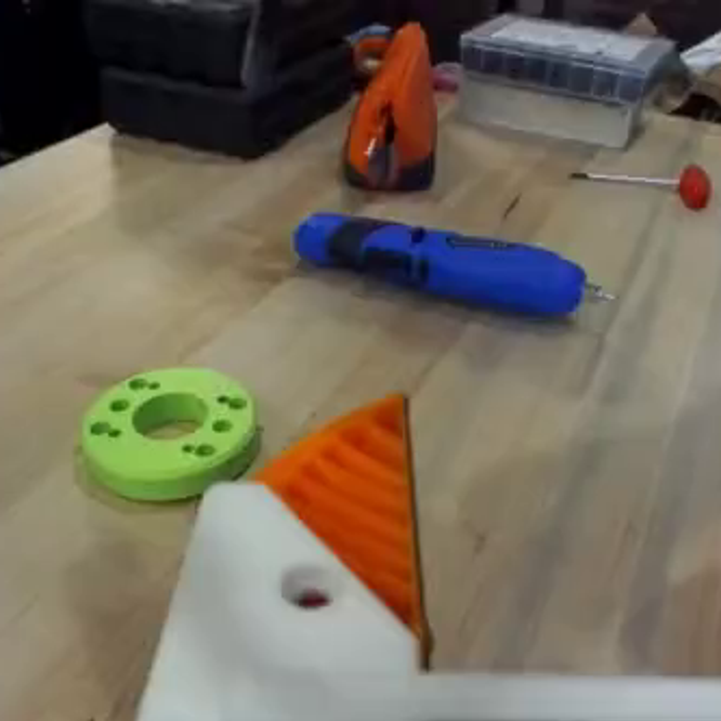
Q: For a 6 inches opening, is the round green disc at (172,440) narrow enough? (Y/N)
A: Y
Q: Camera-to-round green disc at (172,440) range? Report lengths in inches.
A: 15.4 inches
